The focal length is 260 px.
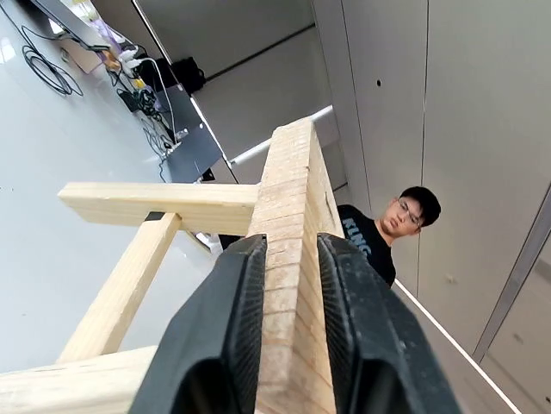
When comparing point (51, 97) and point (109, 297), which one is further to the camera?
point (51, 97)

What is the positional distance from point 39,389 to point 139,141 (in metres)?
0.972

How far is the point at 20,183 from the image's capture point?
0.311 m

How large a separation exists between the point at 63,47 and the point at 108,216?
0.792 meters

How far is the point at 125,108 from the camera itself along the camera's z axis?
0.961 meters

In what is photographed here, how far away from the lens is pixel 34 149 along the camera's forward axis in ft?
1.200

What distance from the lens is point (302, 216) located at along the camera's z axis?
116 mm

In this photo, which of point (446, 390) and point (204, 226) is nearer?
point (446, 390)

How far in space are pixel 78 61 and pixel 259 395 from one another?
38.73 inches

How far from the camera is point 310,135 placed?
0.158 metres

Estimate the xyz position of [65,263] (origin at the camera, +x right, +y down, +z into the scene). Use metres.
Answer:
(-0.267, 0.048, 0.317)

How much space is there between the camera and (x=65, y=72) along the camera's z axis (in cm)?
60.6

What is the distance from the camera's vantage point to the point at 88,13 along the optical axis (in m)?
1.086

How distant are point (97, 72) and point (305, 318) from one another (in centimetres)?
112.7

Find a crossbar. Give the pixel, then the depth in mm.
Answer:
(159, 205), 181 mm

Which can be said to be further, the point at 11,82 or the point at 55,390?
the point at 11,82

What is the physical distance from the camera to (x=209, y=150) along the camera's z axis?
3.207 feet

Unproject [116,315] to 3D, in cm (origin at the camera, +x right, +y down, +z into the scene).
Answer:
(-9.0, 4.9, 14.0)
